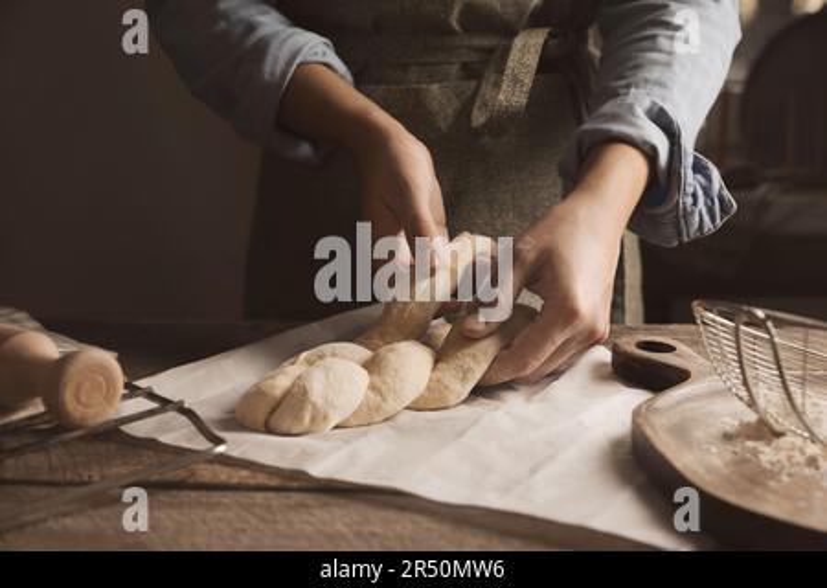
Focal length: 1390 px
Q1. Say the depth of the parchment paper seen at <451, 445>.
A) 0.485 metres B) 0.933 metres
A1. B) 0.933 metres

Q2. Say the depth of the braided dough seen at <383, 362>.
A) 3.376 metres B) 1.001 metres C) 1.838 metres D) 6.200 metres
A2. B) 1.001 metres

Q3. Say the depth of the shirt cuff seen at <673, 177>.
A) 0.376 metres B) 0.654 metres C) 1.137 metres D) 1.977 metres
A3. C) 1.137 metres

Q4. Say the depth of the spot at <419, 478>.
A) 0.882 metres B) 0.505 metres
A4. A) 0.882 metres

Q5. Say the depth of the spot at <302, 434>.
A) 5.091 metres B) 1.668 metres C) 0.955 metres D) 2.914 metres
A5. C) 0.955 metres

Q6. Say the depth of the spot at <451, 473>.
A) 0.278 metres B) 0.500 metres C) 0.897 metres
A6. C) 0.897 metres

